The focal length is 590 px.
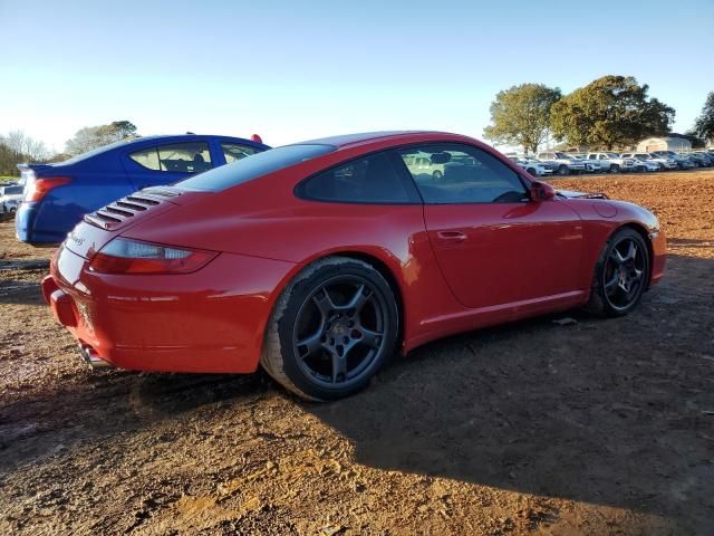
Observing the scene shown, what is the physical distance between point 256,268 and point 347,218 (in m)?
0.58

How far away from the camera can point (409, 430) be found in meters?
2.59

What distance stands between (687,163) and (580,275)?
51.0m

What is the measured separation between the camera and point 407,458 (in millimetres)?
2373

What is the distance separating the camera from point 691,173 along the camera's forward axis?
3491cm

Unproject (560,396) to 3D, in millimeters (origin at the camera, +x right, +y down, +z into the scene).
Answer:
(1003, 635, 2893)

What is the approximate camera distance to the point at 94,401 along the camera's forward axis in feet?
9.80

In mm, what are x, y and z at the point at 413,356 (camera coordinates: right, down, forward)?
(336, 529, 3502)

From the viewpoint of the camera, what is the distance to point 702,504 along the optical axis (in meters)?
2.02

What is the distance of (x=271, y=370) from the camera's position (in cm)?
278

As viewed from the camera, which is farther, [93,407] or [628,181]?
[628,181]

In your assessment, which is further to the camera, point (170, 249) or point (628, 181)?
point (628, 181)

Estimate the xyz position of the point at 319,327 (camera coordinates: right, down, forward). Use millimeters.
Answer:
(-183, 292, 2871)

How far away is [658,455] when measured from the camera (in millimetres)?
2344

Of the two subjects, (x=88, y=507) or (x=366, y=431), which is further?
(x=366, y=431)

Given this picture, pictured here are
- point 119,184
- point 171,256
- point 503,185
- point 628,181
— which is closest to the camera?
point 171,256

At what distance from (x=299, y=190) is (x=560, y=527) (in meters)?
1.87

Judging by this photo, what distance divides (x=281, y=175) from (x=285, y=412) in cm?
117

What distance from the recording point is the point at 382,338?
3.03 m

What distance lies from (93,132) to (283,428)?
70540 millimetres

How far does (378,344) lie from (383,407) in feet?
1.11

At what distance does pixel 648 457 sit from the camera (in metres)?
2.33

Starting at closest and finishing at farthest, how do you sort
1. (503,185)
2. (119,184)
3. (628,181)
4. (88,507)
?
(88,507) → (503,185) → (119,184) → (628,181)
